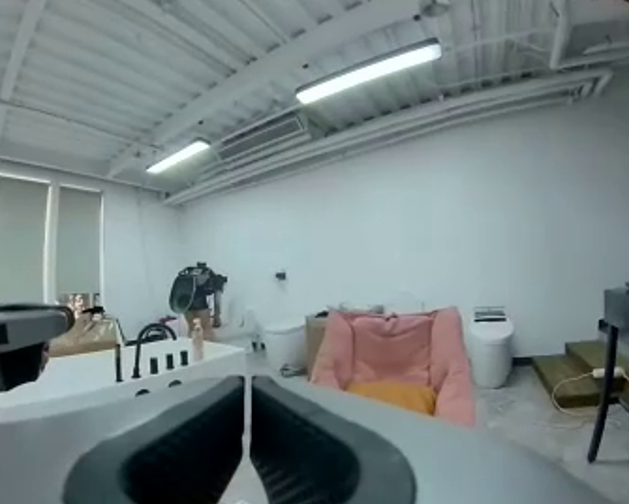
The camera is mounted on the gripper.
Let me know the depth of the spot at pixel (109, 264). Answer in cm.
Close to 367.1 centimeters.
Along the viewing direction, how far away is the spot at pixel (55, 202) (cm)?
298.0 centimeters or so.
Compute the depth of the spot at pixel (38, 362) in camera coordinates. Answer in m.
Looks like 0.183 meters.
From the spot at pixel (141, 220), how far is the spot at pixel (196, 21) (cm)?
About 359.6 centimeters.
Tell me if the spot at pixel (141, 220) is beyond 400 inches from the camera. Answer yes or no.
No.
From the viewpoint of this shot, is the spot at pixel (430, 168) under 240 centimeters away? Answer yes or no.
No.
